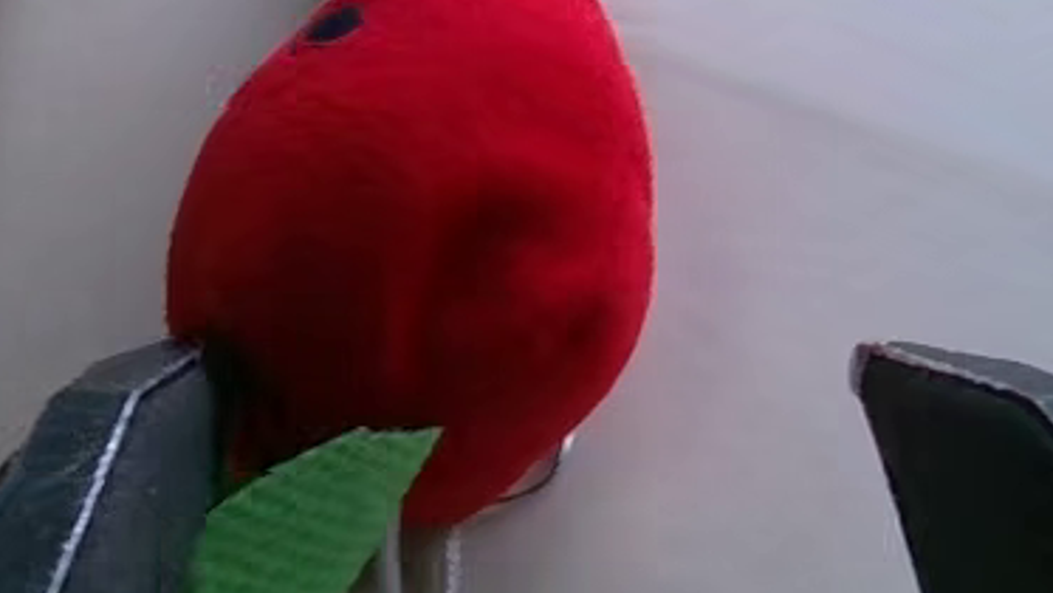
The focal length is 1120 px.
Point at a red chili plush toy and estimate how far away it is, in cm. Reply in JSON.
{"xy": [410, 244], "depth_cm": 9.3}
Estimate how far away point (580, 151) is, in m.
0.108
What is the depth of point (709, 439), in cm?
11.8
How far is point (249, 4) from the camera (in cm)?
15.8
